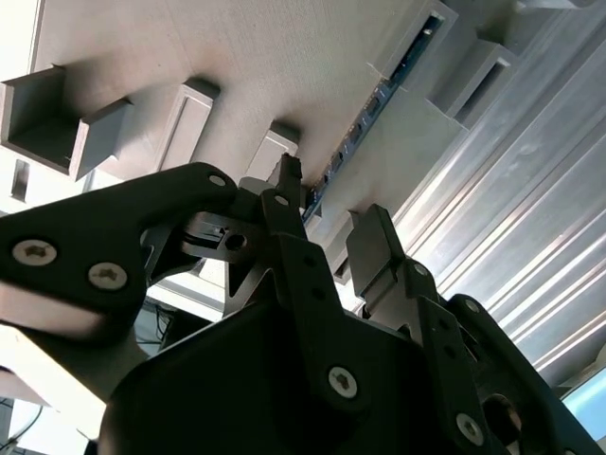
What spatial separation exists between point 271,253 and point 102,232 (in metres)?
0.04

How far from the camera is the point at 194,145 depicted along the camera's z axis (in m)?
0.20

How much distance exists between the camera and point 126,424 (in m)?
0.05

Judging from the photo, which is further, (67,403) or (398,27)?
(398,27)

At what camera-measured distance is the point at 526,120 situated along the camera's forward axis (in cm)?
20.1

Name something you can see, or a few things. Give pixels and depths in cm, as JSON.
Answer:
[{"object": "ribbed tabletop", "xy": [511, 257], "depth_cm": 24.9}]

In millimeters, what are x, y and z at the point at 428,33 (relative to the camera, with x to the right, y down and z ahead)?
(53, -80, 156)

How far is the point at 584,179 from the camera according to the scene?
218 millimetres

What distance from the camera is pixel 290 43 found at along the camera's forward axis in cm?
17.8

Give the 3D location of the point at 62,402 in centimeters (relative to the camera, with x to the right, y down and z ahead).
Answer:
(-4.4, 3.2, 6.7)

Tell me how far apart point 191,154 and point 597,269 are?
274 mm

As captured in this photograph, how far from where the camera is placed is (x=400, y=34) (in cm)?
16.5

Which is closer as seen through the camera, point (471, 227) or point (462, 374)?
point (462, 374)

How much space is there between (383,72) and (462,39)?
0.143 ft

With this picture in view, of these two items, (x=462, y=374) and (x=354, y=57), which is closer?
(x=462, y=374)

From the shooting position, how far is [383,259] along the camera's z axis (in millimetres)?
134

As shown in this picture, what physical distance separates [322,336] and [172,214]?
0.05 metres

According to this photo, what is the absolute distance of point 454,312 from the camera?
122mm
